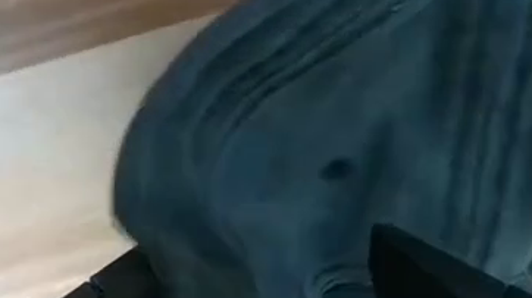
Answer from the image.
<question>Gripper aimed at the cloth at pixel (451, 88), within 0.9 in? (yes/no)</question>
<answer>No.</answer>
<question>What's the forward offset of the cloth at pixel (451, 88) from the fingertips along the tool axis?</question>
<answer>2.2 cm.</answer>
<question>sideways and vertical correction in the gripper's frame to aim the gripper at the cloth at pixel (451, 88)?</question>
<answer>4.1 cm to the right and 3.3 cm up.</answer>
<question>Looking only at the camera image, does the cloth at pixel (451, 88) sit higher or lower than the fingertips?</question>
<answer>Higher.</answer>
